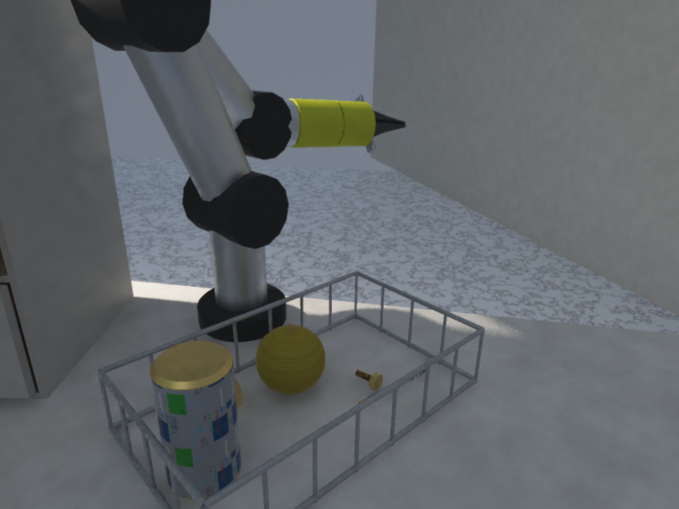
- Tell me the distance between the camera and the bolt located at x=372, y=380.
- 0.555m
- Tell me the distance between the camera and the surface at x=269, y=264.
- 2.755m
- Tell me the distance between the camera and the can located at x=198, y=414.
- 0.386m
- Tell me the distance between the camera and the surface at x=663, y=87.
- 2.229m
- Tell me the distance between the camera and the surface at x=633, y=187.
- 2.429m
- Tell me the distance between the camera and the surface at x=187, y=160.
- 0.564m
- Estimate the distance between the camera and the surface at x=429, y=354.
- 0.620m
